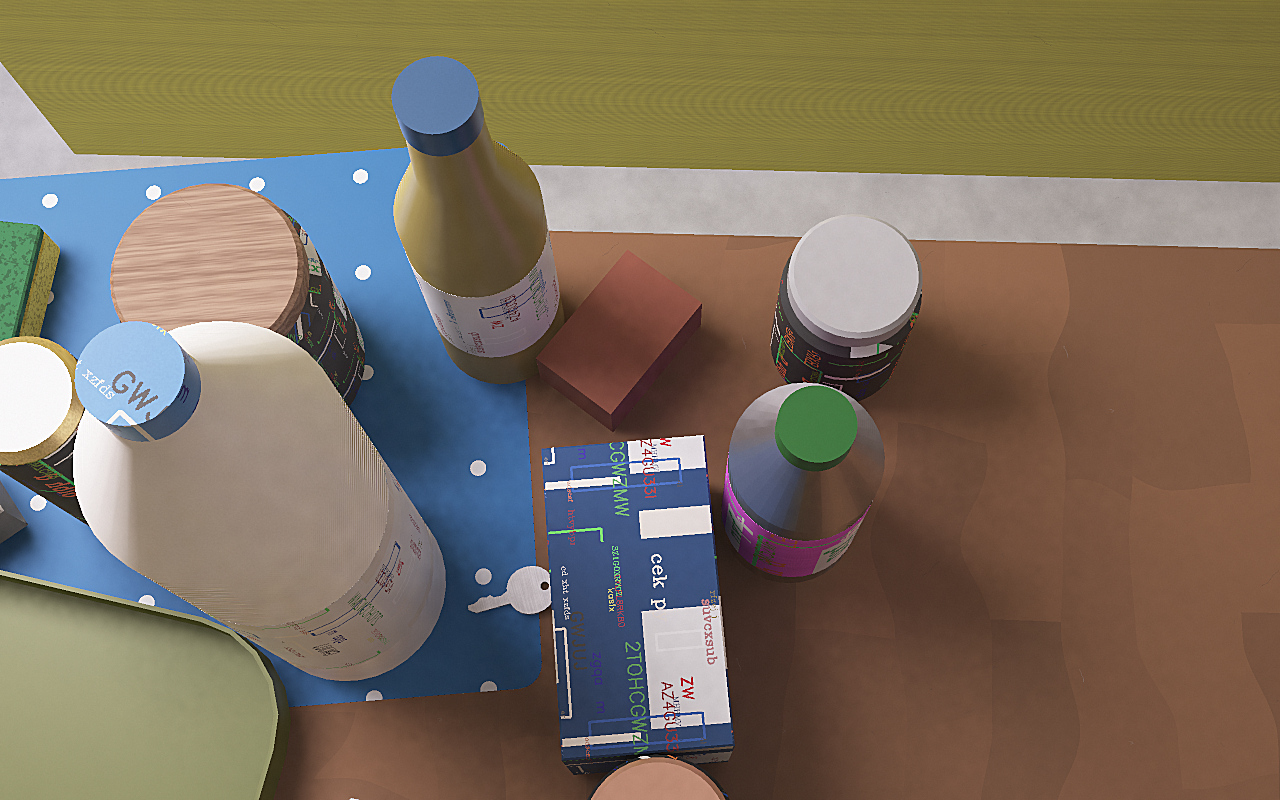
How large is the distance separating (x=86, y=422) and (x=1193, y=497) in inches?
19.48

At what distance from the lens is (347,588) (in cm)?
56.5

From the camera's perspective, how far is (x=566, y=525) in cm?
64.8

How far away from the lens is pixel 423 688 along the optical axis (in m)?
0.710

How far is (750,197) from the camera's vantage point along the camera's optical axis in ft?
4.898

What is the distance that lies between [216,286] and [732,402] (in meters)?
0.247

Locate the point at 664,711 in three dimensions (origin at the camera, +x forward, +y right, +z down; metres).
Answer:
(0.625, 0.010, 0.124)

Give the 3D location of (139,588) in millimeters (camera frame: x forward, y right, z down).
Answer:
(726, -231, 87)

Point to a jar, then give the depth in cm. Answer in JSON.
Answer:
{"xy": [846, 305], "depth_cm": 66.1}

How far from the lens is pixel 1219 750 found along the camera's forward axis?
0.696 metres

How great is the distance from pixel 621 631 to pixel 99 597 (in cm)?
24.3

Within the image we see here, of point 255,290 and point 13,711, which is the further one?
point 13,711

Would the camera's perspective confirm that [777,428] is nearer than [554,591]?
Yes

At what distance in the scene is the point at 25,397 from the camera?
0.613 m

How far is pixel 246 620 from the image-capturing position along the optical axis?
0.553 m

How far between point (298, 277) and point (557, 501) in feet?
0.458

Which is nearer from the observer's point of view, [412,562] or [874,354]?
[412,562]

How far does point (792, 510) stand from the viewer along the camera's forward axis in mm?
614

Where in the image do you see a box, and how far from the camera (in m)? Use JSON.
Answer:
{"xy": [636, 604], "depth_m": 0.638}
